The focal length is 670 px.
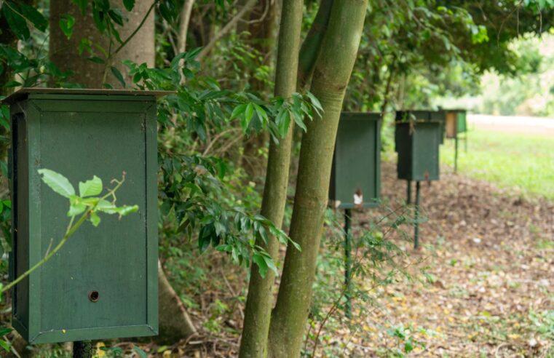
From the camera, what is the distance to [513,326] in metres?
6.11

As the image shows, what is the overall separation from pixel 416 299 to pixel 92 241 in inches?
196

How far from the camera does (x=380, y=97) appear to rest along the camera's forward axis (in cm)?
1038

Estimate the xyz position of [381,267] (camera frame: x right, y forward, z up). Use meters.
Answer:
(0.74, 4.80, -0.63)

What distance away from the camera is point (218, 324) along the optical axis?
5699 mm

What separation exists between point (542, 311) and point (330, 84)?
3.79 metres

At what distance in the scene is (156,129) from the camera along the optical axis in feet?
9.52

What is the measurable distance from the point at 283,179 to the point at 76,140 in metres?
1.37

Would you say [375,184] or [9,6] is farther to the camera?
[375,184]

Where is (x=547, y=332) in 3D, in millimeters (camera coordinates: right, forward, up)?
(2265, 5617, -1288)

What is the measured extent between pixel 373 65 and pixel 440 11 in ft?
3.76

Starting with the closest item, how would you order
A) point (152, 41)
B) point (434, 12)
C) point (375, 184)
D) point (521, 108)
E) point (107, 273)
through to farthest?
point (107, 273)
point (152, 41)
point (375, 184)
point (434, 12)
point (521, 108)

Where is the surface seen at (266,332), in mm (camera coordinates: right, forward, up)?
(-60, 3922, -895)

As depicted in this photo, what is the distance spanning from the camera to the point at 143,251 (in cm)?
289

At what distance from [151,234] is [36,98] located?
73 centimetres

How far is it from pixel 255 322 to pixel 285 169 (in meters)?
0.90

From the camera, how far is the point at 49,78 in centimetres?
461

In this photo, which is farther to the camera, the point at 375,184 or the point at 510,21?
the point at 510,21

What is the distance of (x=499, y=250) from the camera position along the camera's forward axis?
929cm

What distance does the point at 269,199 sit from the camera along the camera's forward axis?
3.81 m

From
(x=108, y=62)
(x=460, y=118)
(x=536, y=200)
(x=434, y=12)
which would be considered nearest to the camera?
(x=108, y=62)

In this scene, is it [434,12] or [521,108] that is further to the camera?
[521,108]

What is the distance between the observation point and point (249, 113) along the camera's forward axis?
2781mm
